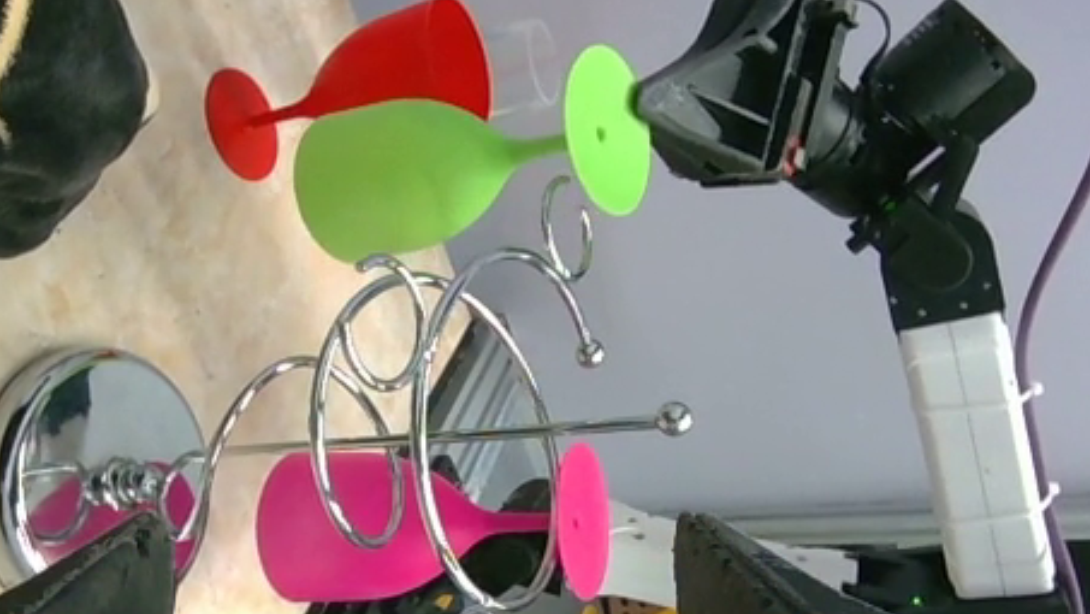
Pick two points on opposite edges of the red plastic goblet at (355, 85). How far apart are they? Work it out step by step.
Physical size ≈ 18.4 cm
Opposite edges: (209, 125), (485, 51)
Size in pixels = √((485 - 209)² + (125 - 51)²) = 286 px
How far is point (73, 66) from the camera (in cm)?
30.7
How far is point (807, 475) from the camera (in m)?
0.99
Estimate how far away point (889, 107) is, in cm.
50.8
